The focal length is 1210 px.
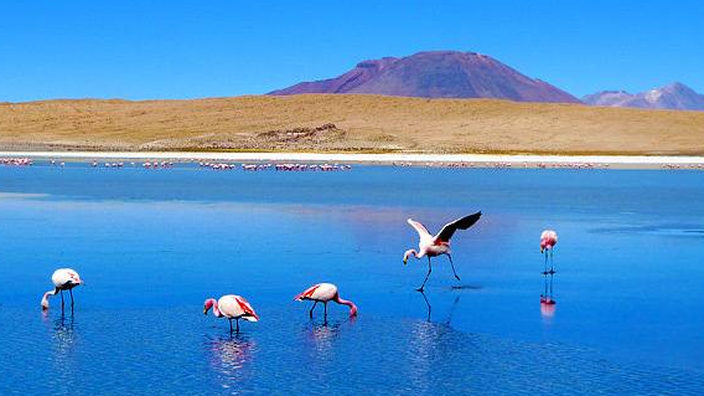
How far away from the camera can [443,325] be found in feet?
49.3

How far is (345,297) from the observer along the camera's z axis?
682 inches

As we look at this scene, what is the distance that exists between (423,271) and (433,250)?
1685 mm

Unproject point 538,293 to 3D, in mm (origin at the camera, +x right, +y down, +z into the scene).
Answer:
(2743, 1408, 17946)

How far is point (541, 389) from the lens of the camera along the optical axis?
11.5m

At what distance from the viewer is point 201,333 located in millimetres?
14098

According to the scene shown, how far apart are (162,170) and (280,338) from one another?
53985 mm

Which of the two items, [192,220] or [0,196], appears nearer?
[192,220]

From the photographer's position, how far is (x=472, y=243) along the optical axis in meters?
25.4

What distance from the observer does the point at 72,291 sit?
57.1 feet

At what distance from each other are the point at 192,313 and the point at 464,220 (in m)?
4.69

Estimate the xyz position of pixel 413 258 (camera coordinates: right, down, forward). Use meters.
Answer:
(1.12, 1.11, 22.12)

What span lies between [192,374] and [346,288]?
6425mm

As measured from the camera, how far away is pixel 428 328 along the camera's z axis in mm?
14811

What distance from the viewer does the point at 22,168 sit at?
68750 mm

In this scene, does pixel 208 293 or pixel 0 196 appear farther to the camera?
pixel 0 196

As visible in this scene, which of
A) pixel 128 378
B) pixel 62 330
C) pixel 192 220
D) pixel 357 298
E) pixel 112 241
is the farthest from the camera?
pixel 192 220

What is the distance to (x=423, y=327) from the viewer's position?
586 inches

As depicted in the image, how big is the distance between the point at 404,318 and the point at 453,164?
5996 centimetres

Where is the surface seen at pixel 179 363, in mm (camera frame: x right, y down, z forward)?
(-1785, 1703, 12372)

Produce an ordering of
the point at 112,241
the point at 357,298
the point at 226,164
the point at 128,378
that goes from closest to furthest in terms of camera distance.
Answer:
the point at 128,378 → the point at 357,298 → the point at 112,241 → the point at 226,164

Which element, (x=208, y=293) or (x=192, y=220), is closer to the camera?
(x=208, y=293)

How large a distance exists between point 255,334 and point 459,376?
3.02 m
